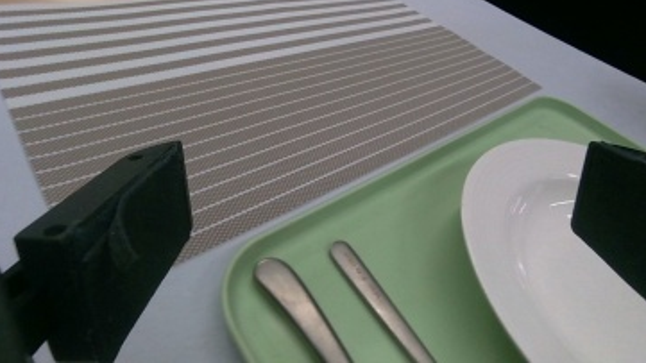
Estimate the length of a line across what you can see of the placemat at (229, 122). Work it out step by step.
Physical size ≈ 39.2 cm
Edges: (20, 137), (507, 104)
Size in the image = sqrt((507 - 20)^2 + (137 - 104)^2) = 488 px
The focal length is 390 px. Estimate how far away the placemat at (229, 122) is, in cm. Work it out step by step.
Distance = focal length * physical size / size in the image = 390 * 39.2 / 488 = 31.3 cm
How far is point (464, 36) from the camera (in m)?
0.500
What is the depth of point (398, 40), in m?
0.445
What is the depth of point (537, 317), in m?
0.184
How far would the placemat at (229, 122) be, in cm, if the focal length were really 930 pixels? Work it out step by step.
Distance = focal length * physical size / size in the image = 930 * 39.2 / 488 = 74.7 cm
